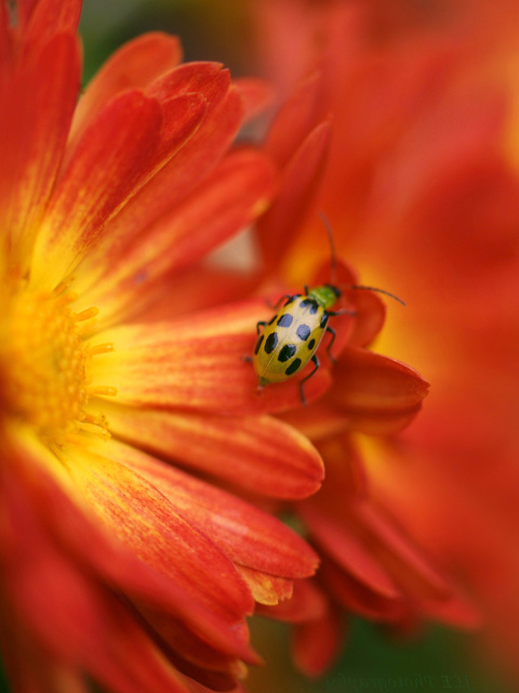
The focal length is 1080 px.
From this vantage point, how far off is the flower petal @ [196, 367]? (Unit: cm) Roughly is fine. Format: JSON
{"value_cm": 6}
